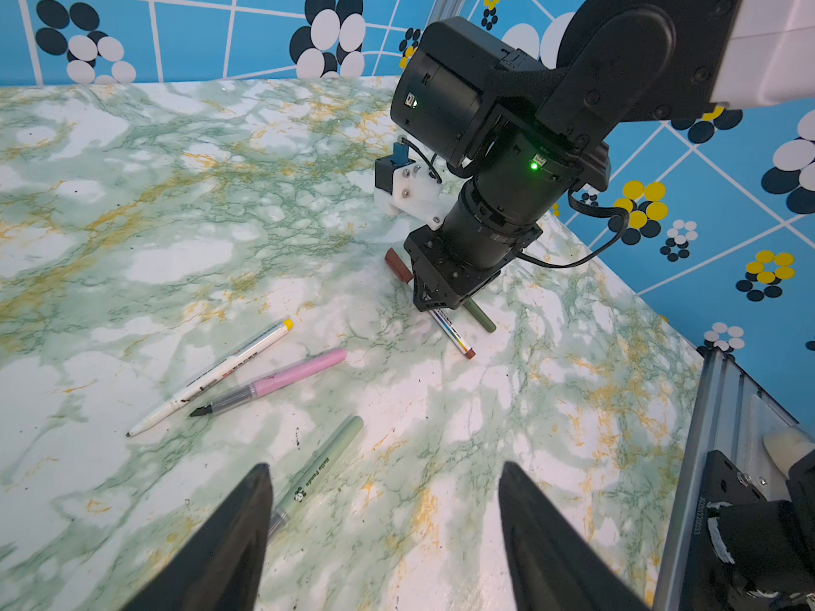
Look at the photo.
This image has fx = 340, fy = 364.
Prompt: Is the uncapped pink pen at x=292, y=372 further left than the gripper is? (Y/N)
Response: Y

Prompt: How much more must the gripper move forward for its fingers to be level with the uncapped pink pen at x=292, y=372? Use a full sentence.
Response: The forward distance from the fingertips along the approach axis to the uncapped pink pen at x=292, y=372 is 6.0in.

Prompt: I need the distance from the fingertips to the pale grey-green pen at x=323, y=464. Use a full sentence.
Response: The distance from the fingertips to the pale grey-green pen at x=323, y=464 is 6.7in.

